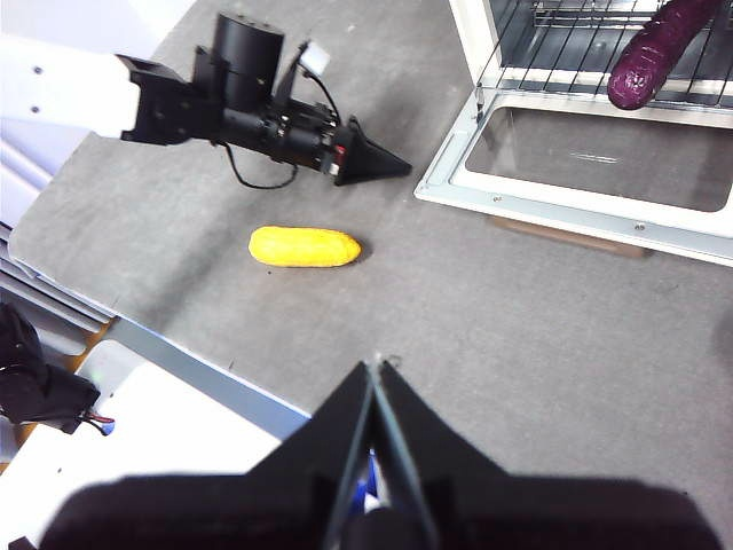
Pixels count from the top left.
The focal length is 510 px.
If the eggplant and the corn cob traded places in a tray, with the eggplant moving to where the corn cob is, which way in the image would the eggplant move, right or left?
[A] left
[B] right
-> A
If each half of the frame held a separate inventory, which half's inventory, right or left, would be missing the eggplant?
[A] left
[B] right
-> A
